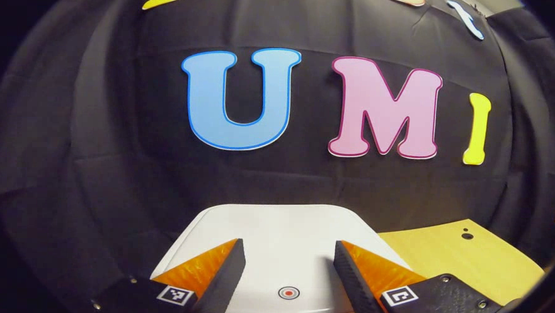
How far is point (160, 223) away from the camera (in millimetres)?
670

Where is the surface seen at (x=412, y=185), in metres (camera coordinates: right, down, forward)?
(0.431, 0.106, 0.534)

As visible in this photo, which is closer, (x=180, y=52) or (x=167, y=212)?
(x=180, y=52)

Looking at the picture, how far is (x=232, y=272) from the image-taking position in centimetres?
11.4

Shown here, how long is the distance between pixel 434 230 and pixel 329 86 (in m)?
0.706

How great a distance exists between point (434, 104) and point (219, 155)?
66.8cm

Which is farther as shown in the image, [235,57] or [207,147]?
[207,147]

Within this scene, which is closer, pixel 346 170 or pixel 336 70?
pixel 336 70

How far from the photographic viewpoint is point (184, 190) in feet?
2.048

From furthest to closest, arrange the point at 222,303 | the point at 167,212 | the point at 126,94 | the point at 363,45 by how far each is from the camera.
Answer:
the point at 167,212 → the point at 126,94 → the point at 363,45 → the point at 222,303

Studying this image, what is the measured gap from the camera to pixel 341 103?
0.504 metres

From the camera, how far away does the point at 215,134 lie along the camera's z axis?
54.3cm

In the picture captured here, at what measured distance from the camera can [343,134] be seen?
51.9cm

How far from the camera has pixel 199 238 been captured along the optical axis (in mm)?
182

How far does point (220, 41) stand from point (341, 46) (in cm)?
34.6

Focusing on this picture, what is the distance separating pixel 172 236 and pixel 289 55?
84.5 cm

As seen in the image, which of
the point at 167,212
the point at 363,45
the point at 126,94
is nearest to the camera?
the point at 363,45

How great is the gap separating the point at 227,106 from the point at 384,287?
1.777 feet

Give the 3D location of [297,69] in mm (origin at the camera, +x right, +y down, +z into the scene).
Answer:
(52, -264, 493)

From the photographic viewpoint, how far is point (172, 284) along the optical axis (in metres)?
0.077

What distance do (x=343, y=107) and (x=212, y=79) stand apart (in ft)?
1.208

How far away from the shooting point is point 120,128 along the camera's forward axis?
21.17 inches

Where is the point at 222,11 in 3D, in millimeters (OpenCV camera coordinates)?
(-180, -504, 452)
